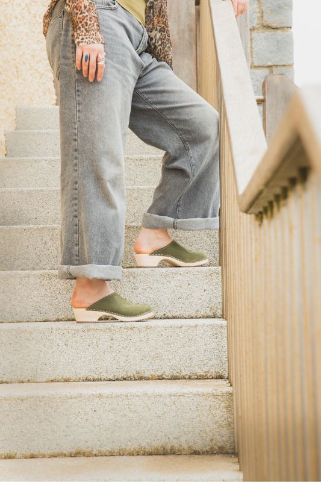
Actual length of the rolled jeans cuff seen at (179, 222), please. Approximately 0.26 metres
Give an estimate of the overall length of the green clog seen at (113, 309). Approximately 0.24 metres
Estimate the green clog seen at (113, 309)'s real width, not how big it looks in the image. Approximately 0.08 metres
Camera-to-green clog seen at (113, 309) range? Approximately 2.53 metres
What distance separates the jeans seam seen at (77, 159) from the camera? Approximately 2.51 metres
